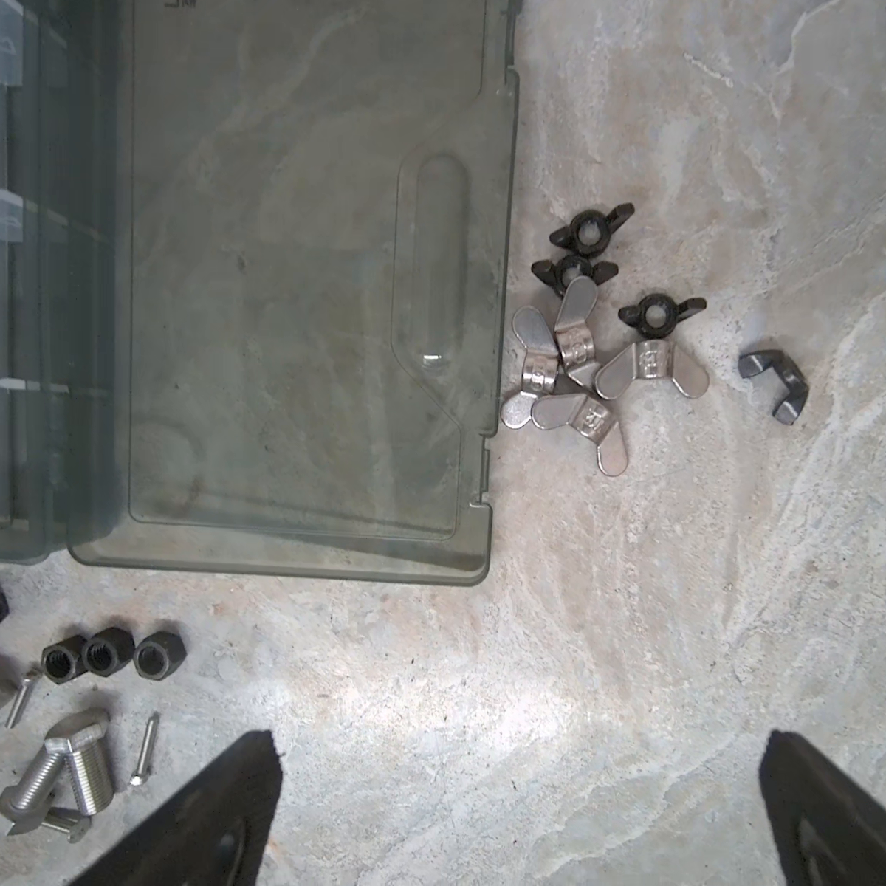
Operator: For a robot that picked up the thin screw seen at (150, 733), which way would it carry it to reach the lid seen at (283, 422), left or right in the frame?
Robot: right
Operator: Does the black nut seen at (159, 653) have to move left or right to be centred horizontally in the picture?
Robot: right
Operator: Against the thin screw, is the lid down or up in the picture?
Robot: up
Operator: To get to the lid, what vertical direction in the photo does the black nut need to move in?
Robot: up
